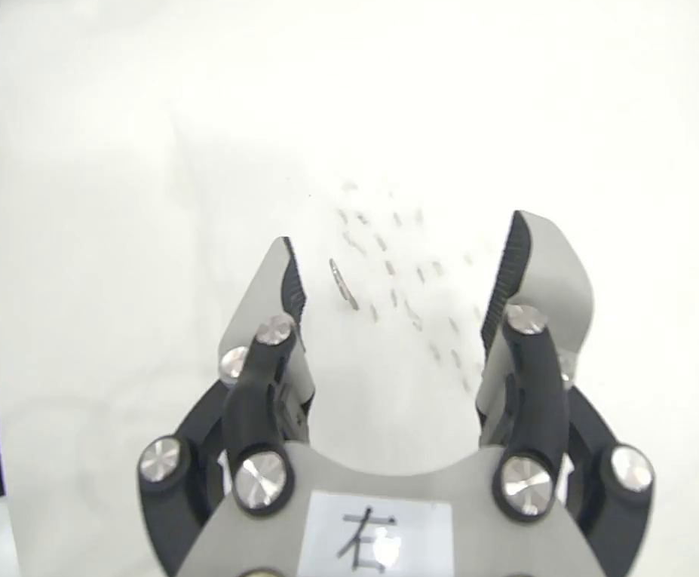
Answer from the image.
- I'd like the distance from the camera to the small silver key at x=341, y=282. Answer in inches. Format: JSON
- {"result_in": 7.1}
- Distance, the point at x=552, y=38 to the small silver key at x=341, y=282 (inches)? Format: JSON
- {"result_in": 8.6}
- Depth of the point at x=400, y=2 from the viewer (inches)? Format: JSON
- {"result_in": 8.6}
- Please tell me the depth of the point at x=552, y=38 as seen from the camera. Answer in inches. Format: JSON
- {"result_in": 8.2}
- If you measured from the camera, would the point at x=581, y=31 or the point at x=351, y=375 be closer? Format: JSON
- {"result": "point at x=351, y=375"}
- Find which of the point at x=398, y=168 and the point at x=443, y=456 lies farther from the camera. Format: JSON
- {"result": "point at x=398, y=168"}
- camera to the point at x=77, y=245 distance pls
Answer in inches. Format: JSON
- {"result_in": 7.5}
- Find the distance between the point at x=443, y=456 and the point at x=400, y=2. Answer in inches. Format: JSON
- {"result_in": 10.8}
